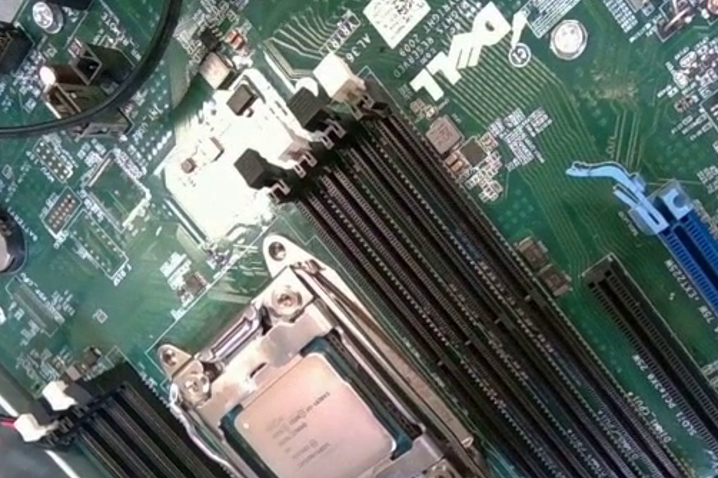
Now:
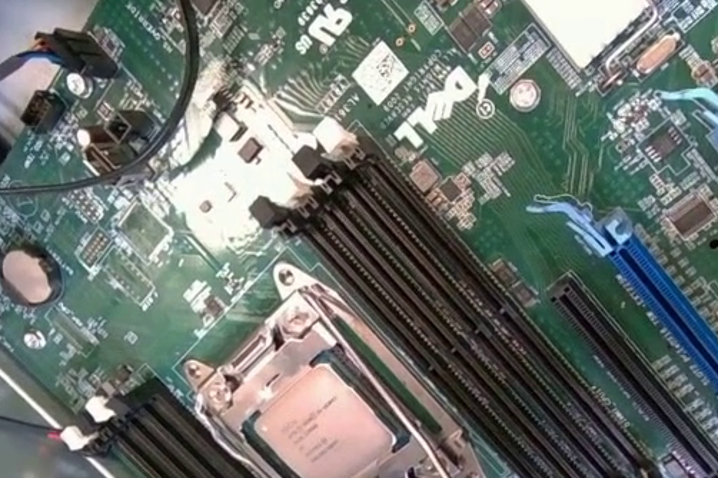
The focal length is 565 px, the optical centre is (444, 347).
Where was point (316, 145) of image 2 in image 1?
[317, 89]
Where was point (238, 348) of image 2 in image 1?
[219, 332]
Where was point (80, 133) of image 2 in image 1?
[44, 71]
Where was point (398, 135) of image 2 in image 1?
[414, 85]
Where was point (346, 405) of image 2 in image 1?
[340, 403]
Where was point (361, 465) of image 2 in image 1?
[354, 473]
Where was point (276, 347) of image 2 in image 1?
[263, 331]
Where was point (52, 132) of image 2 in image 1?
[16, 74]
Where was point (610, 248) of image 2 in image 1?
[664, 223]
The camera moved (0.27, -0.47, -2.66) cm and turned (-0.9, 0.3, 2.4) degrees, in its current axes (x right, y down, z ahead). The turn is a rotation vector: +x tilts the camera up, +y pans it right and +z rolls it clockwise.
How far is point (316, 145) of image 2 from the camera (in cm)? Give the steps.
In image 1: (317, 89)
Lens distortion: small
Without the rotation = (317, 89) rotated by (0.9, -0.3, -2.4) degrees = (302, 84)
Shift in y = 84 − 145 = -61 px
Pixels from centre = 84 − 347 = -263 px
Depth = (focal length × move down − pixels from centre × move ahead) / shift = (565 × (-0.47) − (-263) × (-2.66)) / (-61) = (-265.55 − 699.58) / (-61) = -965.13 / (-61) = 15.8 cm
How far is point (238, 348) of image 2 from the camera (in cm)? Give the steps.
In image 1: (219, 332)
Lens distortion: small
Without the rotation = (219, 332) rotated by (0.9, -0.3, -2.4) degrees = (215, 333)
Shift in x = 215 − 238 = -23 px
Pixels from centre = 215 − 444 = -229 px
Depth = (focal length × move right − pixels from centre × move ahead) / shift = (565 × 0.27 − (-229) × (-2.66)) / (-23) = (152.55 − 609.14) / (-23) = -456.59 / (-23) = 19.9 cm
